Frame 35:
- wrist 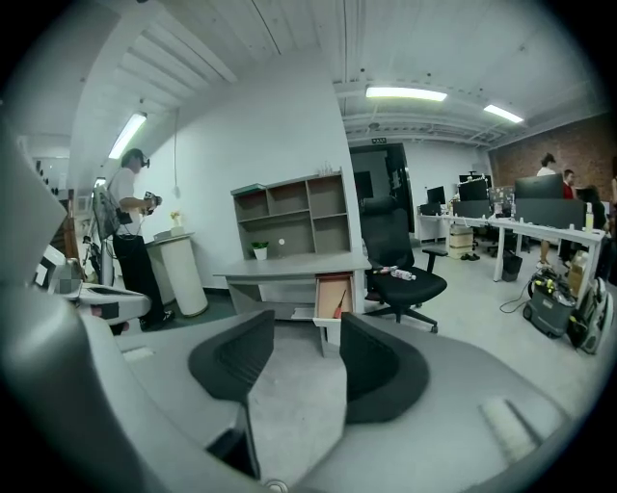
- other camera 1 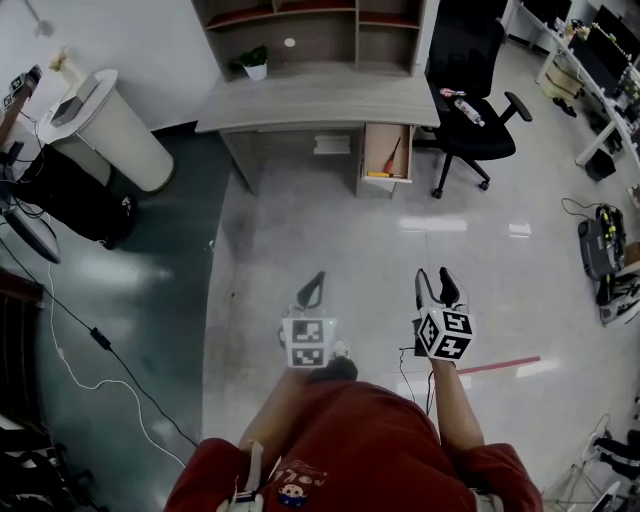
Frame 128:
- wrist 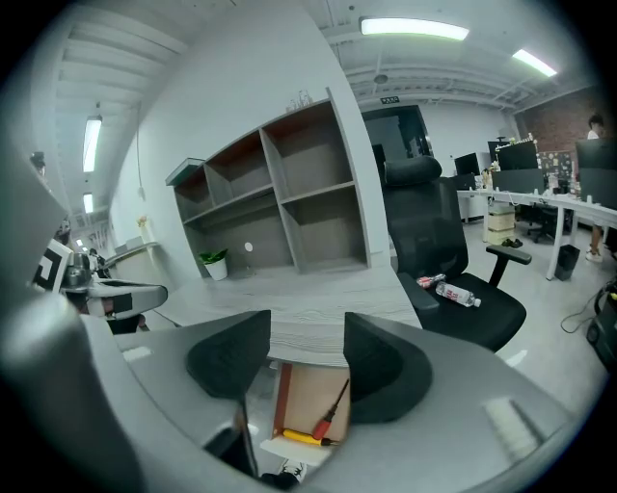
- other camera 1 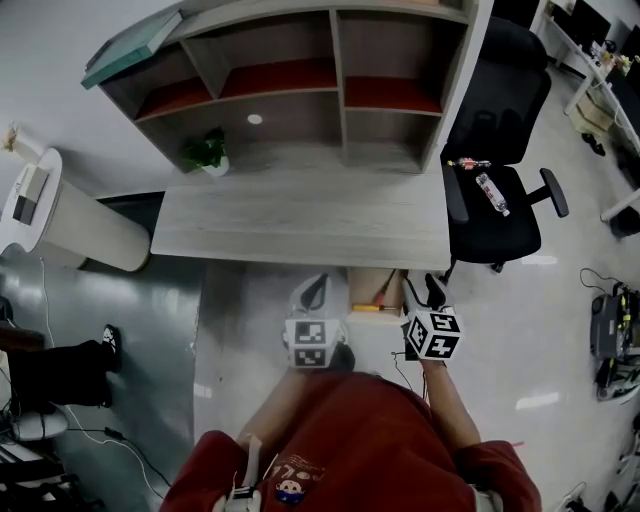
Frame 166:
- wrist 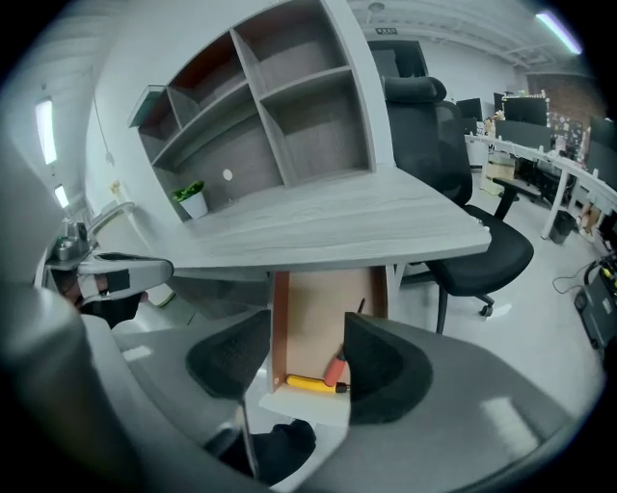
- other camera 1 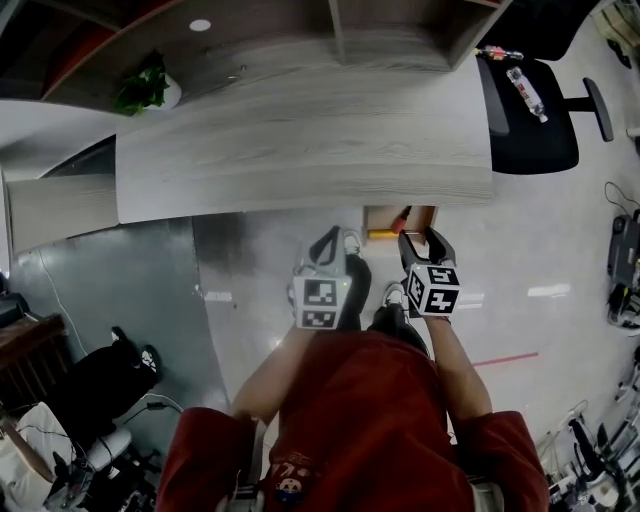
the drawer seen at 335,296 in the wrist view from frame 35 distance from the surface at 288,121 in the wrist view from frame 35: 1.5 m
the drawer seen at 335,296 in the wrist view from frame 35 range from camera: 0.8 m
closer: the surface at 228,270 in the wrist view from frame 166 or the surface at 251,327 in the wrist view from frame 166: the surface at 251,327 in the wrist view from frame 166
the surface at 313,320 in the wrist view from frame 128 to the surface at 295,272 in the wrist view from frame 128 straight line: 0.3 m
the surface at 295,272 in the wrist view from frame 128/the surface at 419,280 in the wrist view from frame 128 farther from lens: the surface at 419,280 in the wrist view from frame 128
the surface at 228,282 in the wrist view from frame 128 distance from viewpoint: 0.7 m
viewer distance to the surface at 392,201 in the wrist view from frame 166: 0.2 m
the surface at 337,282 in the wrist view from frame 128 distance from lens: 0.5 m
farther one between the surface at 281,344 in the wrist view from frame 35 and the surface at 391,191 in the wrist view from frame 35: the surface at 391,191 in the wrist view from frame 35
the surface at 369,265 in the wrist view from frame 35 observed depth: 0.8 m
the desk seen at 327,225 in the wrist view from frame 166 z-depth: 0.2 m
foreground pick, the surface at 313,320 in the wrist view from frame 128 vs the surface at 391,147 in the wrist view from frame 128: the surface at 313,320 in the wrist view from frame 128
